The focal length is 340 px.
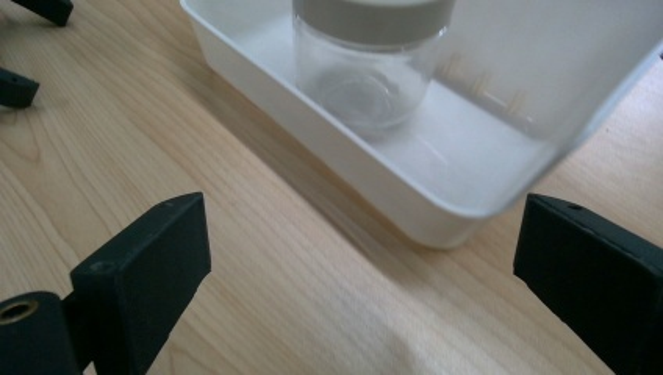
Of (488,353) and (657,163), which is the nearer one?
(488,353)

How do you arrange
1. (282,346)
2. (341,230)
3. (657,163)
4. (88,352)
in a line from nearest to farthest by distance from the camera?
(88,352) → (282,346) → (341,230) → (657,163)

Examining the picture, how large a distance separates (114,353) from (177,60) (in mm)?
242

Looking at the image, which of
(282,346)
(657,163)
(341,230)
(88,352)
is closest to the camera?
(88,352)

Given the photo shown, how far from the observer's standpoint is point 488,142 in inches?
8.51

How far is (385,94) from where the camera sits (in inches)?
7.10

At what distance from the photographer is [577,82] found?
0.635ft

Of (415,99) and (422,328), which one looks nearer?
(422,328)

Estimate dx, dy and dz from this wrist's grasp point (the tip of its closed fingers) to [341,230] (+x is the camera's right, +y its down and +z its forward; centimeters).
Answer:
(-0.3, 1.6, 6.5)

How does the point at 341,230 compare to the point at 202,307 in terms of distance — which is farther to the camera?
the point at 341,230

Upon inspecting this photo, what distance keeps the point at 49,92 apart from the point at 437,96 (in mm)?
266

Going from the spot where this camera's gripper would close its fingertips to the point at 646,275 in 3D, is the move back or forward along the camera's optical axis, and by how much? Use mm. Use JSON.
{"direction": "back", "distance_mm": 51}

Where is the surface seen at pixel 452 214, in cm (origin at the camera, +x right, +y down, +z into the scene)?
(4.9, 1.1, 13.7)

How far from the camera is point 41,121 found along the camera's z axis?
214 millimetres

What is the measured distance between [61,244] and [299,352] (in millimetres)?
130

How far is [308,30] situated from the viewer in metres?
0.161

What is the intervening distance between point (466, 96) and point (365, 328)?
17.4cm

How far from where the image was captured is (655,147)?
0.219 meters

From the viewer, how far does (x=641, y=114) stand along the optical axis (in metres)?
0.236

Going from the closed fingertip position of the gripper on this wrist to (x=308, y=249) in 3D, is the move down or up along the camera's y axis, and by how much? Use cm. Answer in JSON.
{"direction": "down", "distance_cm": 2.5}

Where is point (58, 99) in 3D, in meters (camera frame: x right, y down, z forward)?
(-0.182, -0.059, 0.226)

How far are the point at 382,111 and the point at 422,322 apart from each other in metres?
0.111

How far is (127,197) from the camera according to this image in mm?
185

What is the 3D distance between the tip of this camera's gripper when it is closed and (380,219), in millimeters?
73

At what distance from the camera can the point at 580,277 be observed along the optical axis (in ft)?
0.240

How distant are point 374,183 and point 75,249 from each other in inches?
5.92

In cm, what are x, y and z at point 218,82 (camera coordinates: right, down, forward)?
(-8.0, -7.5, 24.1)
